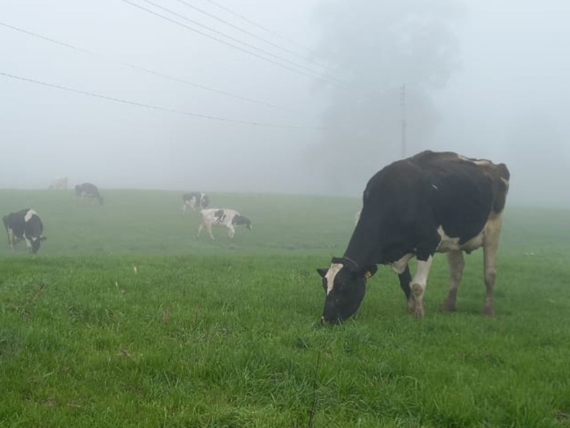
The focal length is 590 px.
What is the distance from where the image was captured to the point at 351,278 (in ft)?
29.3

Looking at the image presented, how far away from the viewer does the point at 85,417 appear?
4.42 meters

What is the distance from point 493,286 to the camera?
38.7ft

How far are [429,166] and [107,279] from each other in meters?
6.09

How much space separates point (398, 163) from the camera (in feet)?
35.4

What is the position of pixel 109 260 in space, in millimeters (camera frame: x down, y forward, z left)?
(1264, 15541, 4812)

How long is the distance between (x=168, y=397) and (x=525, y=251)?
26423mm

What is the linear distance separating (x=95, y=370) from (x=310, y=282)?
23.3ft

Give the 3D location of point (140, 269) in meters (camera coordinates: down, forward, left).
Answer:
(1.24, 12.86, 3.26)

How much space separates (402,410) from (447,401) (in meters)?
0.43

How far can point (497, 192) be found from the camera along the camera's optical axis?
11.9 meters

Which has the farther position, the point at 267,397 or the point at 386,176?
the point at 386,176

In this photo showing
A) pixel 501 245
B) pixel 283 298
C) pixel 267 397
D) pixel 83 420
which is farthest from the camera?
pixel 501 245

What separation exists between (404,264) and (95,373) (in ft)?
20.1

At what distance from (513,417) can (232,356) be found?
2648 mm

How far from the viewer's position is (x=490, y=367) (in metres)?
6.95

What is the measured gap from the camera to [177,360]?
5.93 meters

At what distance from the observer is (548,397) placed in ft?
19.3

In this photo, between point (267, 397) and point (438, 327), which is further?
point (438, 327)

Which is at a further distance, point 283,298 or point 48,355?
point 283,298

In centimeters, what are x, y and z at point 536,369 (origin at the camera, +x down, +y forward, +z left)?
(174, 688, -269)

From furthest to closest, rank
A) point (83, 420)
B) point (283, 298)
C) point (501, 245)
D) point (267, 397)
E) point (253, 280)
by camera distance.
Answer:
point (501, 245) → point (253, 280) → point (283, 298) → point (267, 397) → point (83, 420)

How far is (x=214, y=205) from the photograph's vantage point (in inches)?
2165
